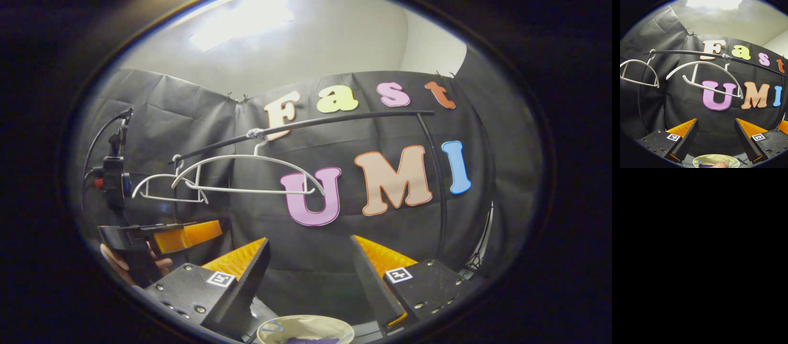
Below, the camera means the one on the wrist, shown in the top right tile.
How far off is pixel [757, 56] from the black rail at [689, 53], in metres? Round it. Tell me briefly. Answer: About 0.81 m.
What's the z-distance of pixel [754, 66] from the camera, in metres? Round it. Tell me briefly. Answer: 0.63 m.
The black rail at [689, 53] — depth, in metres? Round it. Tell me briefly. Answer: Roughly 0.28 m from the viewpoint.
Is distance camera to pixel [690, 77] smaller than 0.3 m? Answer: no
How far from the camera would you say pixel [757, 56] is, in metres? Round it. Answer in a sentence. Answer: I'd say 0.66 m.
How far from the camera would you say pixel [731, 31] is, in metres? Round it. Answer in a sentence. Answer: Its depth is about 1.44 m.
